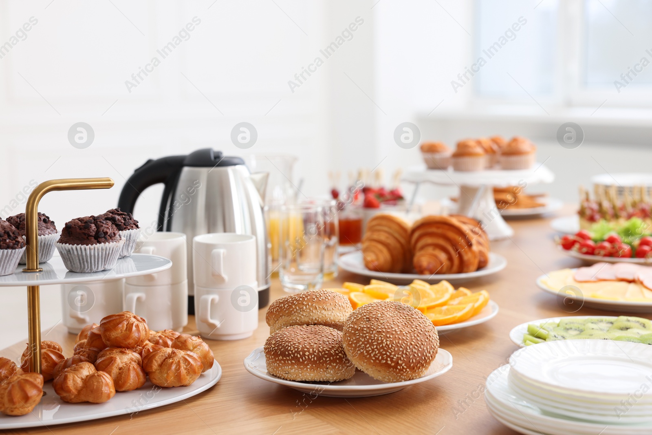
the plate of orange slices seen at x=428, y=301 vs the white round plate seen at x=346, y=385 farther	The plate of orange slices.
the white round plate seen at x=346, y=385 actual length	0.21 m.
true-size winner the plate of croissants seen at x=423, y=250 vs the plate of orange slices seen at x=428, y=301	The plate of croissants.
